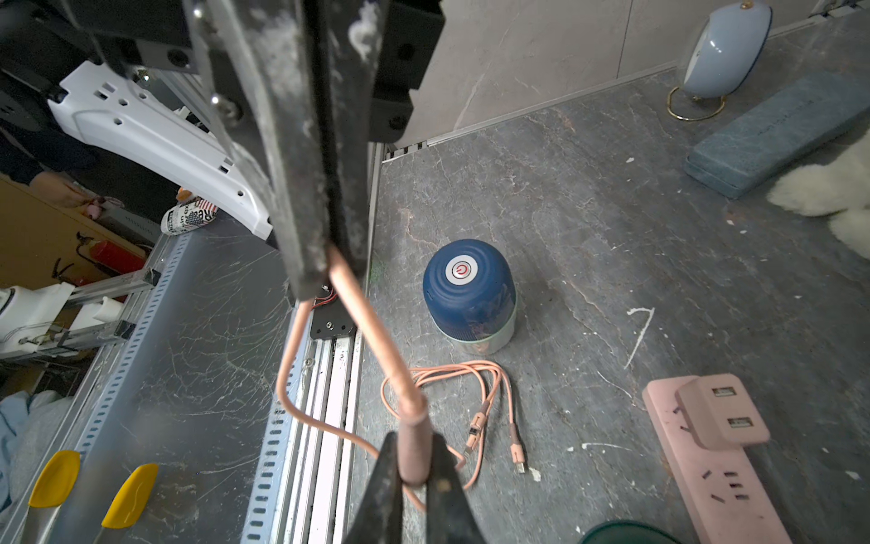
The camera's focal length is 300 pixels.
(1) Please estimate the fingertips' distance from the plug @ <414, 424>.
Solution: 3.2 cm
